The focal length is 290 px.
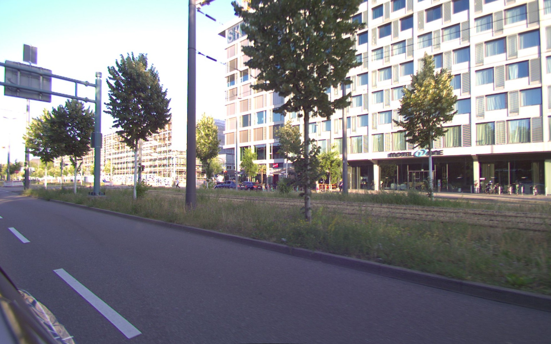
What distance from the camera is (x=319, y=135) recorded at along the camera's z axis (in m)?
43.9

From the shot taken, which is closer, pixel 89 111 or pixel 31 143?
pixel 89 111

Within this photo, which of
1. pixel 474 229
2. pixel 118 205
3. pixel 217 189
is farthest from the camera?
pixel 217 189

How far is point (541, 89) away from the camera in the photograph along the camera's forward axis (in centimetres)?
2750

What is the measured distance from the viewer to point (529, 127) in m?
28.1

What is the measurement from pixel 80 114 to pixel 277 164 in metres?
35.6

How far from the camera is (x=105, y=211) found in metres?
11.7

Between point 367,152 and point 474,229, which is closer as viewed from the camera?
point 474,229

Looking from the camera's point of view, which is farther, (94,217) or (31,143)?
(31,143)

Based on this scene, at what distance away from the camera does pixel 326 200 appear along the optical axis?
17.2m

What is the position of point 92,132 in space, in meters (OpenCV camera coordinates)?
(-12.91, -2.70, 20.68)

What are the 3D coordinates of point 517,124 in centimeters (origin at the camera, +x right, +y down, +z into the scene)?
(2473, -453, 2877)

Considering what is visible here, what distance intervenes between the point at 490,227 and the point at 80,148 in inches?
898

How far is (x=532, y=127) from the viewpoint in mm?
27754

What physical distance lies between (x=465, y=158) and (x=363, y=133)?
12.0 meters

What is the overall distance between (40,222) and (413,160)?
37.9 m

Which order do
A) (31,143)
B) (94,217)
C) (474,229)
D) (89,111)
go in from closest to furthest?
(474,229) < (94,217) < (89,111) < (31,143)

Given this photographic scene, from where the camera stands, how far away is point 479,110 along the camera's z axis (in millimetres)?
30576

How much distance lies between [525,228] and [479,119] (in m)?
29.4

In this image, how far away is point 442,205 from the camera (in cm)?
1302

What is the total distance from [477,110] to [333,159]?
52.2ft

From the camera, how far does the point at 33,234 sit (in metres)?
7.50

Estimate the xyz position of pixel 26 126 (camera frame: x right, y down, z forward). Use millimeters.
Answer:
(-26142, -4575, 30539)
